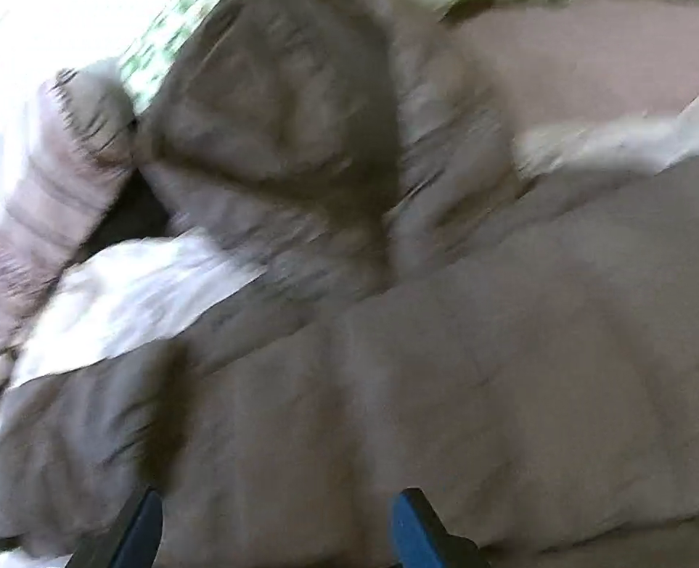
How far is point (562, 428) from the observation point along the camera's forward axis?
0.499 ft

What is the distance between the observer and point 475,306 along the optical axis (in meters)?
0.23

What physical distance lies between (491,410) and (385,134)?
26.3 cm

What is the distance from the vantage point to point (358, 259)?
339mm

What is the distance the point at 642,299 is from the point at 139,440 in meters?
0.28

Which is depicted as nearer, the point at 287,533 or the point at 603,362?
the point at 603,362

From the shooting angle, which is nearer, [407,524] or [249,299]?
[407,524]

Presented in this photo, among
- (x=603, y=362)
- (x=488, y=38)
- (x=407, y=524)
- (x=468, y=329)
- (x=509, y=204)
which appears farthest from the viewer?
(x=488, y=38)

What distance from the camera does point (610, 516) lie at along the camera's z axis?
13.4 cm

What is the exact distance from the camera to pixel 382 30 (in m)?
0.29

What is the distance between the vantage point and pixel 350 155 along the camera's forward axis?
1.231ft

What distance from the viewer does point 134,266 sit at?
0.57 m

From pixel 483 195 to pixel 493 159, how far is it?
3.0 cm

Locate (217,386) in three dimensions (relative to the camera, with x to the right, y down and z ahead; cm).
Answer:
(-8.4, 6.4, 27.0)

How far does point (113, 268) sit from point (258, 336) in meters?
0.38

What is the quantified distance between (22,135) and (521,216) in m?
0.67

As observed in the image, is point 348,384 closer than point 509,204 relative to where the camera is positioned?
Yes

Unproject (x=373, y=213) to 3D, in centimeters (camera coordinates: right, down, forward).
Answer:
(2.2, -6.2, 38.9)

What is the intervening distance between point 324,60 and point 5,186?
52.1 centimetres

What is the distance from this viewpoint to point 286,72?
0.33m

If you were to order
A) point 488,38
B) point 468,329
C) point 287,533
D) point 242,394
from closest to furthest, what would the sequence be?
point 287,533 < point 468,329 < point 242,394 < point 488,38

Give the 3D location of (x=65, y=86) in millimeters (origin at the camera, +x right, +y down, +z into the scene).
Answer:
(-402, -327, 531)

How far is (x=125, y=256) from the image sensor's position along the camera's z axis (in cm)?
57.4
